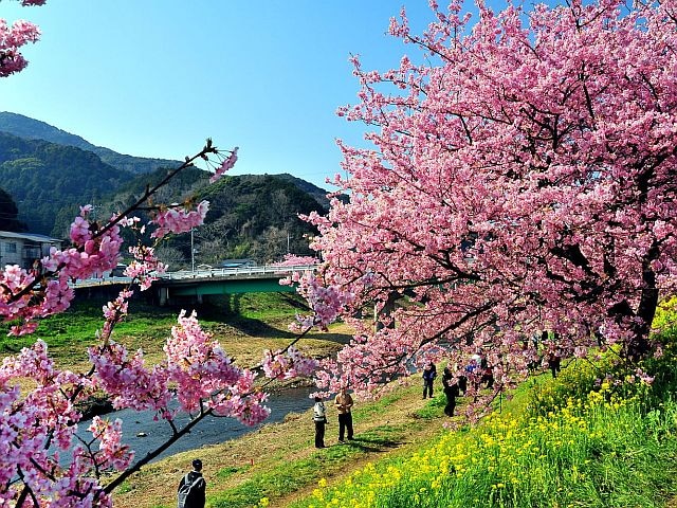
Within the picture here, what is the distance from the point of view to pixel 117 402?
144 inches

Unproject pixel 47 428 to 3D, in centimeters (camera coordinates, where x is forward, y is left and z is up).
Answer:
(359, 193, -115)

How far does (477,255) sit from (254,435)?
15.0 meters

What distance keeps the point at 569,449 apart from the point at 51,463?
18.7 ft

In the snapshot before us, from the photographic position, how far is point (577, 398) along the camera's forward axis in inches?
373

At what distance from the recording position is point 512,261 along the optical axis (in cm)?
786

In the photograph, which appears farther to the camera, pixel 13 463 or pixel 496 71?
pixel 496 71

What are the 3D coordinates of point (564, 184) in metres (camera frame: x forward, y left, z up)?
(8.05, -3.35, 1.03)

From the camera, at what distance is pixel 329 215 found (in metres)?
9.61

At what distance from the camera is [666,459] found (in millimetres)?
5598

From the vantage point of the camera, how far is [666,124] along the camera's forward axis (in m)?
7.03

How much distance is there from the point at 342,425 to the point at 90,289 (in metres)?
39.0

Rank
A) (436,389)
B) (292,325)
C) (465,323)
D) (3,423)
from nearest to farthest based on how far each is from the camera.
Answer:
(3,423)
(292,325)
(465,323)
(436,389)

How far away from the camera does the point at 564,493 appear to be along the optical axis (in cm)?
579

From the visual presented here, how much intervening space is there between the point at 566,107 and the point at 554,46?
950 mm

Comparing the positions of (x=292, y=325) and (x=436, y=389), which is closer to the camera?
(x=292, y=325)

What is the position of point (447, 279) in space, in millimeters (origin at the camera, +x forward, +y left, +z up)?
(8344, -1681, -398)

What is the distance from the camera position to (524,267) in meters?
7.86

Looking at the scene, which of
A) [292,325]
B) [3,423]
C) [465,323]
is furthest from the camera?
[465,323]

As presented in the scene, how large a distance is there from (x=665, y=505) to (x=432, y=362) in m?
4.77

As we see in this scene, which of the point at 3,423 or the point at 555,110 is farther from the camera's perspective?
the point at 555,110

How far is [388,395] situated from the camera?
23.8 meters

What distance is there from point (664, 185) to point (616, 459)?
4.49m
